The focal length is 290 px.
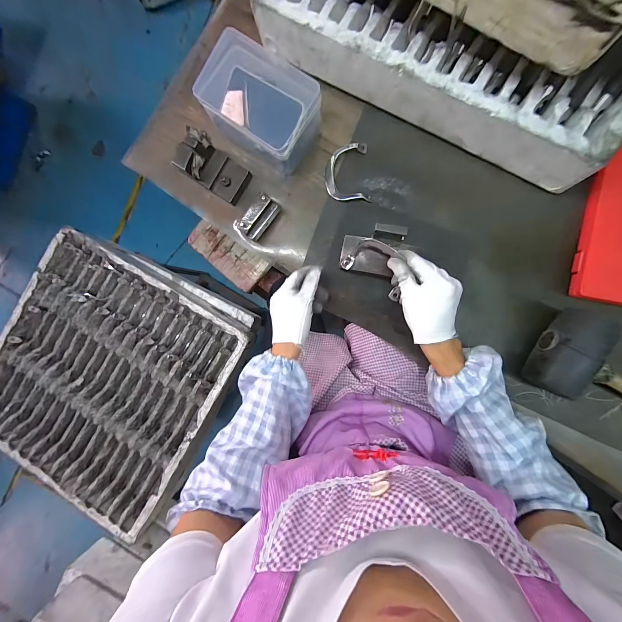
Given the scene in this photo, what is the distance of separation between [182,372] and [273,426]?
38.5 cm

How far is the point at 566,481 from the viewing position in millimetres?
332

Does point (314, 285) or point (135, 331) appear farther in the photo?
point (135, 331)

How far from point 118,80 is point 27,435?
1749mm

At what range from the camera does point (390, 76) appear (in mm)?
402

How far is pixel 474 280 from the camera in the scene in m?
0.432

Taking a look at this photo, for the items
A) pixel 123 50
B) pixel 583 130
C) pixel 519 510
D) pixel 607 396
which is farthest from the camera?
pixel 123 50

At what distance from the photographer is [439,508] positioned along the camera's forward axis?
221mm

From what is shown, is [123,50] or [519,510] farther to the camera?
[123,50]

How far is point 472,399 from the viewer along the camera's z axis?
0.344 m

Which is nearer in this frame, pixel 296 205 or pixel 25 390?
pixel 296 205

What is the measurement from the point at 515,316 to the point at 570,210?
18.2cm

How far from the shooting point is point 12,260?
1.577m

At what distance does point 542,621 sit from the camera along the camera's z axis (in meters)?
0.171

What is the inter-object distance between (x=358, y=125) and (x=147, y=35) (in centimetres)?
177.4

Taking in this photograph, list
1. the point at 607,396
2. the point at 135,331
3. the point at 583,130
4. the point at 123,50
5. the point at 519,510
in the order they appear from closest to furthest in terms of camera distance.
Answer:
the point at 519,510, the point at 583,130, the point at 607,396, the point at 135,331, the point at 123,50

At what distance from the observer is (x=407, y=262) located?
0.364 meters

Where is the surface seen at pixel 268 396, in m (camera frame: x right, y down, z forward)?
(-0.058, 0.116, 0.386)

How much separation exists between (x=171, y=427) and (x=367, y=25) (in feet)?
2.810

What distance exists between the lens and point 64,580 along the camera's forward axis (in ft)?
1.825

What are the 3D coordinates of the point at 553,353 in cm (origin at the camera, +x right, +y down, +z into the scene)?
(32.5, 5.7, 38.2)

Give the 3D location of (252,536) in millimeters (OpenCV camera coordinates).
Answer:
(-51, 197, 250)

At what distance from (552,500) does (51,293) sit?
1026 mm
